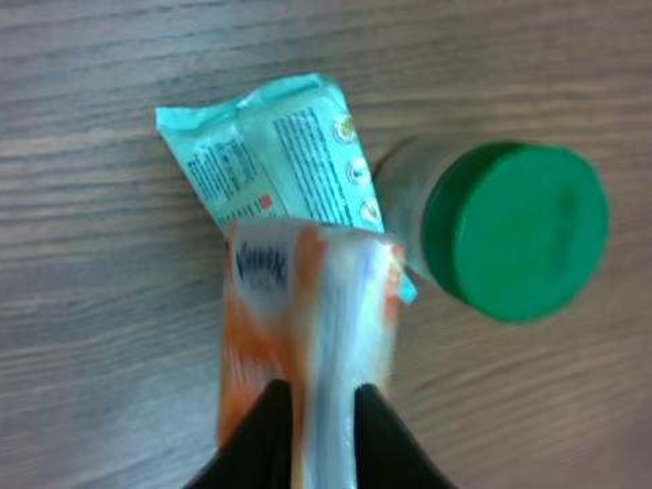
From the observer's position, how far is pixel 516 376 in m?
0.280

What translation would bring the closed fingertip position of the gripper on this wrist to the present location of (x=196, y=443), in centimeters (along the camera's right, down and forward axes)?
(-6.9, 7.1, 13.8)

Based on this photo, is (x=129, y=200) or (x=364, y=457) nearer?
(x=364, y=457)

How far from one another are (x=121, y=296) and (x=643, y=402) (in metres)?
0.360

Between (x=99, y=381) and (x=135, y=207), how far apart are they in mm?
87

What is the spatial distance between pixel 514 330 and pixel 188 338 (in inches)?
7.52

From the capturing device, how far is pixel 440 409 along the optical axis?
271mm

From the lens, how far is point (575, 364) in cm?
29.1

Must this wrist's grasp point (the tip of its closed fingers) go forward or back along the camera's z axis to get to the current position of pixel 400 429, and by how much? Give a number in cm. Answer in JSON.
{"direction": "back", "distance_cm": 2.5}

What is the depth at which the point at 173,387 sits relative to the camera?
221 mm

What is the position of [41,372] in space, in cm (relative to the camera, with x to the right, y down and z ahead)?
(-13.1, 5.9, 20.2)

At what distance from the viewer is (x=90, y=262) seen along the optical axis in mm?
196

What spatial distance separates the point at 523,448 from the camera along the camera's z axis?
299 millimetres

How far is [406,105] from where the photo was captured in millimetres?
215

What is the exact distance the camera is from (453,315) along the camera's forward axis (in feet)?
0.836

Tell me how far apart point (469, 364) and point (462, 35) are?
184 millimetres

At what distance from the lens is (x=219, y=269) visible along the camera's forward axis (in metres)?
0.212

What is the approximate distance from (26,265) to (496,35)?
244 millimetres

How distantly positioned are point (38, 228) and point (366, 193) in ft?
0.461

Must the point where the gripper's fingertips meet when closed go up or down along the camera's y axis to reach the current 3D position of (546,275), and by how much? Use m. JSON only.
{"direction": "up", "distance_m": 0.023}

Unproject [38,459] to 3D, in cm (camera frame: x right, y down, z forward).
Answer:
(-13.9, 10.4, 21.2)

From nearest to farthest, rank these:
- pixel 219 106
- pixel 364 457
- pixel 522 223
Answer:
pixel 364 457 → pixel 522 223 → pixel 219 106

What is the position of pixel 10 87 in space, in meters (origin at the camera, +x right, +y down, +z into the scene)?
(-0.124, -0.061, 0.171)

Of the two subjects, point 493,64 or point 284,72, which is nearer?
point 284,72

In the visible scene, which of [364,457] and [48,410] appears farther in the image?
[48,410]

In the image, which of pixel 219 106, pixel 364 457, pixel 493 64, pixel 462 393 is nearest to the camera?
pixel 364 457

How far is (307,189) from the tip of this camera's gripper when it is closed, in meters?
0.108
